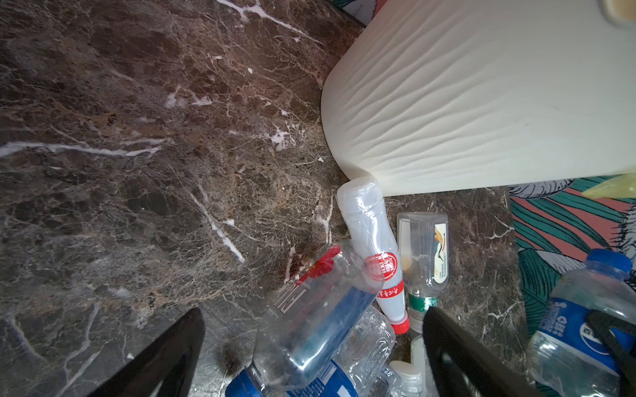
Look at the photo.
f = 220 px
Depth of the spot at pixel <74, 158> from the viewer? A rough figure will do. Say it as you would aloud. Eighteen centimetres.
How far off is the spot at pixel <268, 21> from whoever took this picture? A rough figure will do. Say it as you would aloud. Thirty centimetres.
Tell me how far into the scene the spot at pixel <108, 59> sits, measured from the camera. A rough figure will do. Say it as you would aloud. Twenty centimetres.
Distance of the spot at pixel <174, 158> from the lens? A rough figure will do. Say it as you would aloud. Twenty-two centimetres.
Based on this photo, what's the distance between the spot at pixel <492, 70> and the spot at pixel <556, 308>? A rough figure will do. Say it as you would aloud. Twenty-nine centimetres.
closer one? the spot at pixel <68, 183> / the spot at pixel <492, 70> The spot at pixel <492, 70>.
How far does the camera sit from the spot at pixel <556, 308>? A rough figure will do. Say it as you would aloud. Twenty-six centimetres.
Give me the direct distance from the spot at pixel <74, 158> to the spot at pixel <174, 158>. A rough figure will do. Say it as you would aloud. Seven centimetres.
